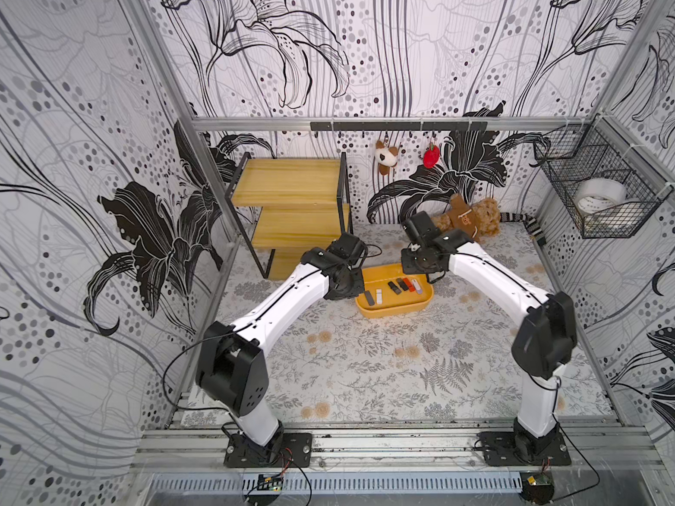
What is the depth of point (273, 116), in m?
0.938
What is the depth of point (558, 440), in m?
0.758
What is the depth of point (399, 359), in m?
0.900
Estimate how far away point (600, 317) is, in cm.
94.0
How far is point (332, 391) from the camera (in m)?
0.846
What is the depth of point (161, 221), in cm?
82.9
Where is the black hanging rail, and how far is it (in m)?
(441, 126), 0.934 m
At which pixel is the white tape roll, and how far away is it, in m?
(596, 193), 0.726 m
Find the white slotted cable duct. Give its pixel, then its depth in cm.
(444, 482), 71.2 cm
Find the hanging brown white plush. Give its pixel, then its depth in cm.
(387, 157), 96.1 cm
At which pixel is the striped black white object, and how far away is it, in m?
(505, 217), 1.223 m
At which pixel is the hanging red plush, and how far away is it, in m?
(430, 156), 0.961 m
